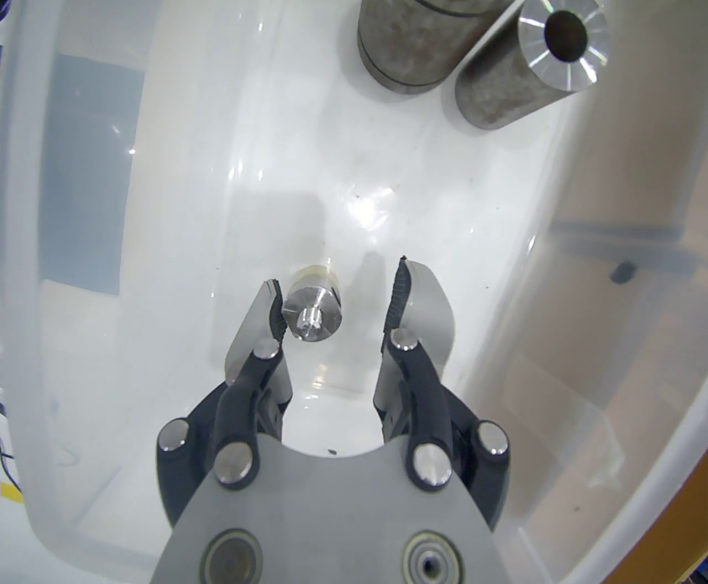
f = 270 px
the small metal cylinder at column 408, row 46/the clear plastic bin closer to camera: small metal cylinder
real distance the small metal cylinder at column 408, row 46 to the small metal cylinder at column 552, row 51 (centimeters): 5
